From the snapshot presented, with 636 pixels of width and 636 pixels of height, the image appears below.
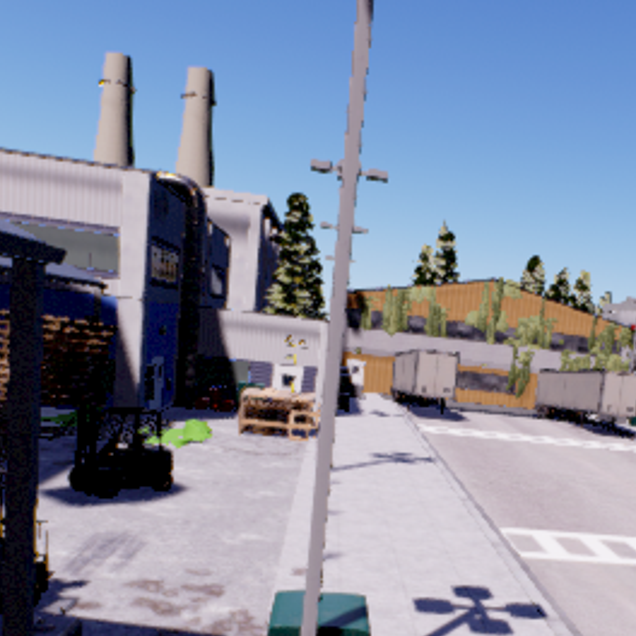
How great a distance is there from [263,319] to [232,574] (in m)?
27.3

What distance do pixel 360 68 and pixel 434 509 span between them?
15.0 meters

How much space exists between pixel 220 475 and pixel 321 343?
17.8m

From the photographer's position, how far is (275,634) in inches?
380

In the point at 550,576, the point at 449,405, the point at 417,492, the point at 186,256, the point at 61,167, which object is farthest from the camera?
the point at 449,405

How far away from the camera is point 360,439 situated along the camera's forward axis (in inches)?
1344

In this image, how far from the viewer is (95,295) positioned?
110 feet

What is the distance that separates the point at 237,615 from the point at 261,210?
66.6 metres

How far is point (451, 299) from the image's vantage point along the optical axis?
205 feet

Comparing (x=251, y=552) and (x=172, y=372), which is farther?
(x=172, y=372)

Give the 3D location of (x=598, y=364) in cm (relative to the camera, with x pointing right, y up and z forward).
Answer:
(2345, -386, 6176)

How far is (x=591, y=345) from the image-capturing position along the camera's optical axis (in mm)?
61932

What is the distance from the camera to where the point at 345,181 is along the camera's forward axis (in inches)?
364

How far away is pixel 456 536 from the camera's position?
18.7 metres

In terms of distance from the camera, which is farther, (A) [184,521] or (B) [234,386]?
(B) [234,386]

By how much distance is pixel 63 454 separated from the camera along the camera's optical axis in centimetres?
2623

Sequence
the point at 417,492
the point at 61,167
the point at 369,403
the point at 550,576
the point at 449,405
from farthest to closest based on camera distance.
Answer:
the point at 449,405 > the point at 369,403 > the point at 61,167 > the point at 417,492 > the point at 550,576

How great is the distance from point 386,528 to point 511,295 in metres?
46.0

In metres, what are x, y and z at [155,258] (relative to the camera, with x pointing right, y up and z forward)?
(-6.83, 2.24, 37.16)

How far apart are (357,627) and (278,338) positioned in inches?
1283

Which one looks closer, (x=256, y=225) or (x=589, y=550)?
(x=589, y=550)

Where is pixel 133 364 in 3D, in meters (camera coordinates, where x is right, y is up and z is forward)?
(-7.31, -2.23, 33.97)

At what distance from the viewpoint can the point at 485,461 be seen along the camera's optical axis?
32.7 metres
